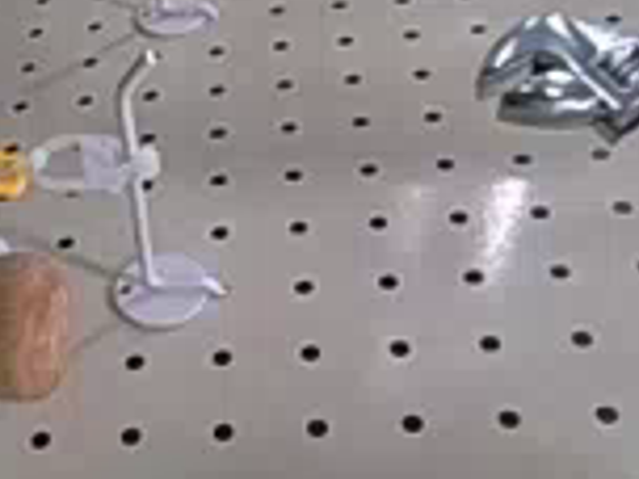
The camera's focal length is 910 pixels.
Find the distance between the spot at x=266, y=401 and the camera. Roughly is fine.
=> About 29 cm
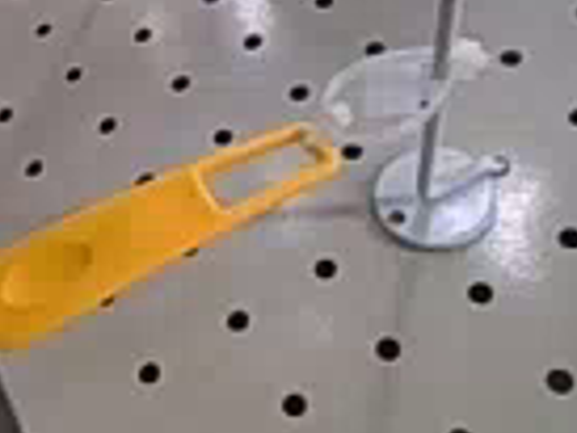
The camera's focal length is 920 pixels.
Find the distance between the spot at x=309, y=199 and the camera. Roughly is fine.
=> About 28 cm
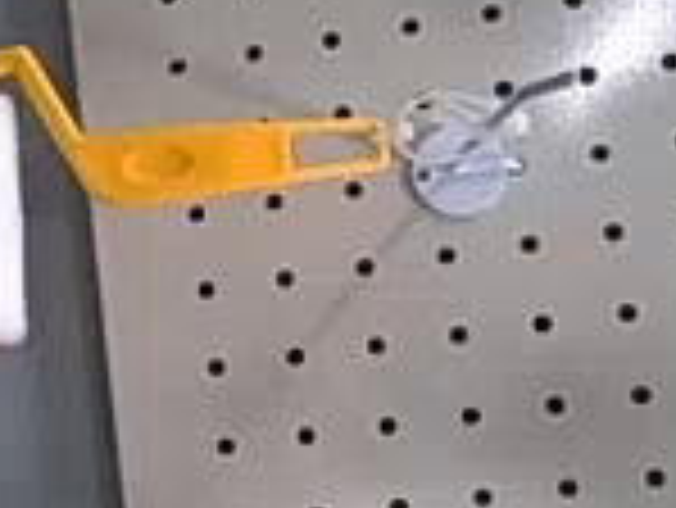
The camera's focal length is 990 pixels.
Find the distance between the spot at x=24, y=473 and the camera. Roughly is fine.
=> About 37 cm
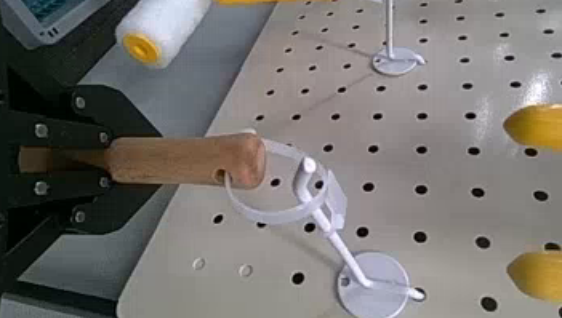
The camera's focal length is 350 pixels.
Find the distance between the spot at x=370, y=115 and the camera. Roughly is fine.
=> About 23 cm
